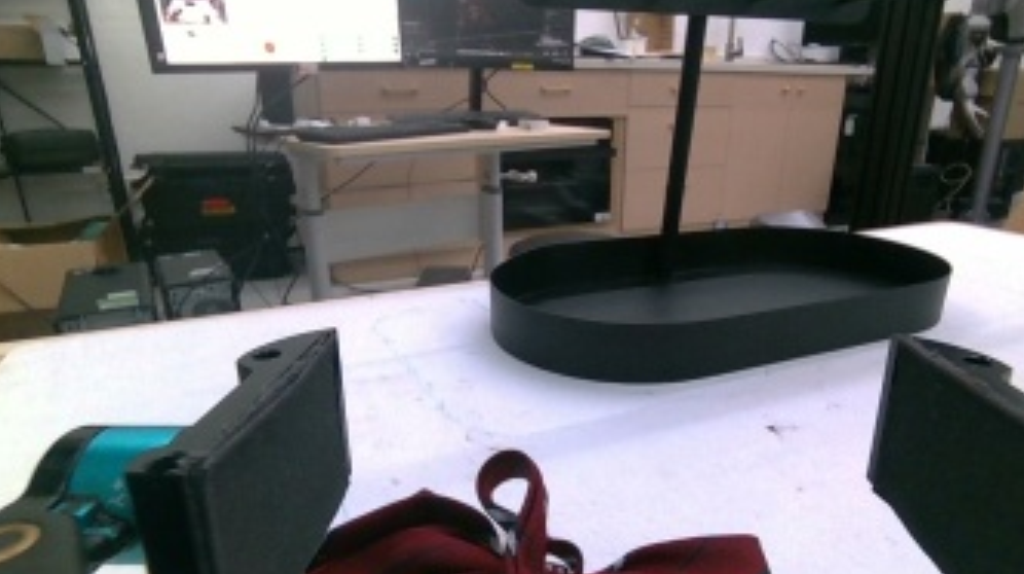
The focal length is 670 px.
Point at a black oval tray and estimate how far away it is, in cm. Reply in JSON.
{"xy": [723, 297], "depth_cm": 43.6}
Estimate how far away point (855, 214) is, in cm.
148.3
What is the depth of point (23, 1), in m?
2.36
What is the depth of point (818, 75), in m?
3.38
